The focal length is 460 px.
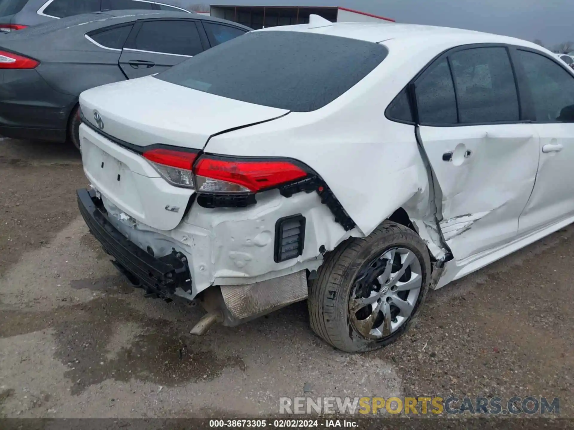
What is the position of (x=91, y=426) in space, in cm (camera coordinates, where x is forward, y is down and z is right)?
(204, 93, -86)

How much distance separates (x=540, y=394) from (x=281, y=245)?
5.34 feet

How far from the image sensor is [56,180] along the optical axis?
4578mm

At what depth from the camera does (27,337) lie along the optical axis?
2.51 m

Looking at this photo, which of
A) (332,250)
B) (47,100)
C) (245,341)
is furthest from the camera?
(47,100)

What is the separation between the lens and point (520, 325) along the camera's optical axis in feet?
9.56

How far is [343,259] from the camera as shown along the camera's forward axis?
7.27 feet

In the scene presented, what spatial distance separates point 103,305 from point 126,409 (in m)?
0.84

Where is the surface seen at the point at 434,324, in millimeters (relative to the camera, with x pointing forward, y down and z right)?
(2857, 676, 912)

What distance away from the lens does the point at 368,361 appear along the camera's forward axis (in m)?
2.52

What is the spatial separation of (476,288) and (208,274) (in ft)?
7.12

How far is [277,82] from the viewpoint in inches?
90.3

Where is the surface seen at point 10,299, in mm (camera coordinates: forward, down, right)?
(2818, 512, -1686)

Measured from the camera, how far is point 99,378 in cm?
229

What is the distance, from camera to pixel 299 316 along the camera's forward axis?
111 inches

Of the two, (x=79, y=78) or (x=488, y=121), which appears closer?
(x=488, y=121)

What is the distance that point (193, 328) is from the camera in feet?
6.95

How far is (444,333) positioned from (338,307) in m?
0.89

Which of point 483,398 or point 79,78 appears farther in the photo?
point 79,78

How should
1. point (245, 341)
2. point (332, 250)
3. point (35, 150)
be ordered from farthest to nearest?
point (35, 150) > point (245, 341) > point (332, 250)

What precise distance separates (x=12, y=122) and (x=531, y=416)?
493 cm

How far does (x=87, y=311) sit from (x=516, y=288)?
2.88m
